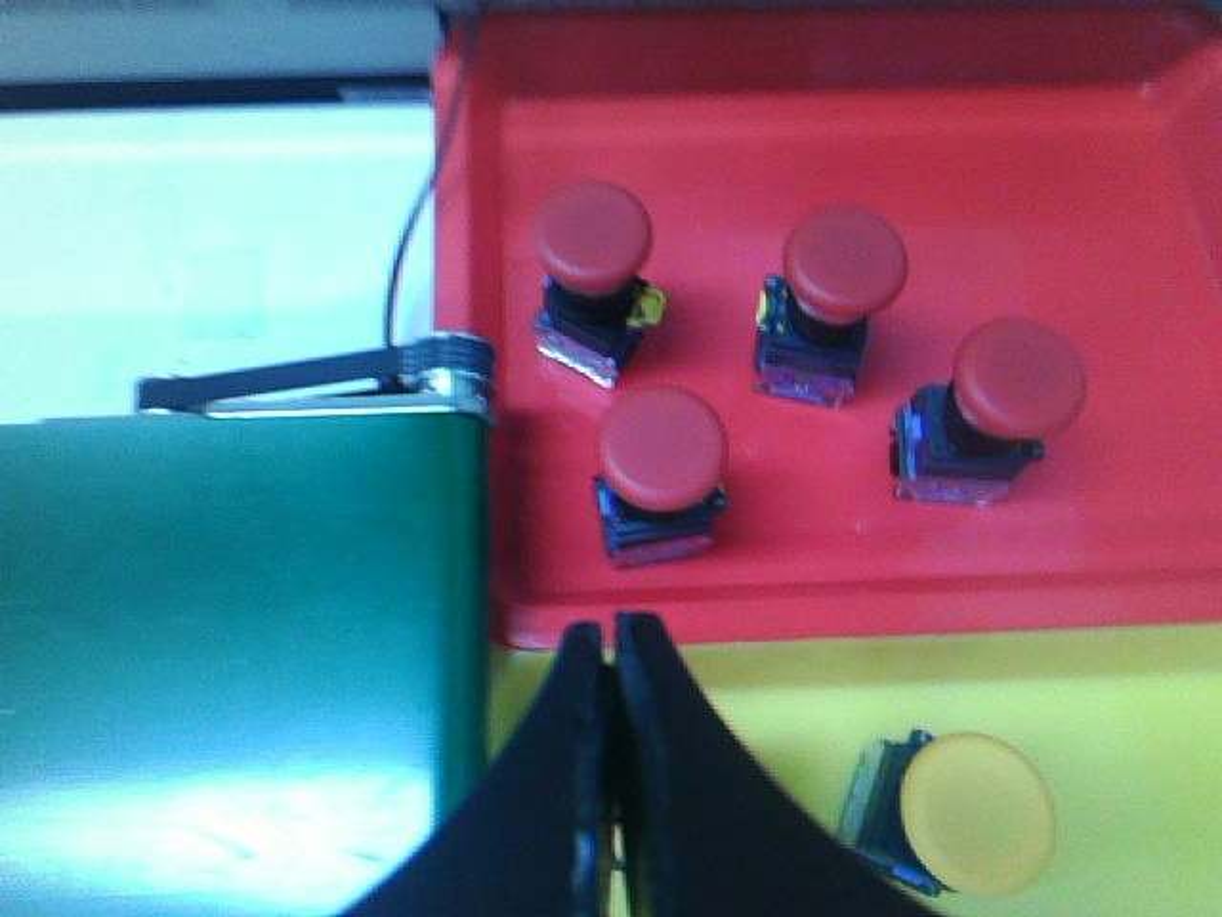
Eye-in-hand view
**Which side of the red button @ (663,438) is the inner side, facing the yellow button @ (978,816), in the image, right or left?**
Right

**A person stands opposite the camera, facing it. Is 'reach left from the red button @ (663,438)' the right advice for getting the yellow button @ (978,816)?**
Yes

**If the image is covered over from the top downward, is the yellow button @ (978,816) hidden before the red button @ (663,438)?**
No

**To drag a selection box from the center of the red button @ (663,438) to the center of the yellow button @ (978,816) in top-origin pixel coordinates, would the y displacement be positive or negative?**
Positive

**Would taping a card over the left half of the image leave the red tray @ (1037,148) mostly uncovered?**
Yes

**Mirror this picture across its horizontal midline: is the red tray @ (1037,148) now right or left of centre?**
Right

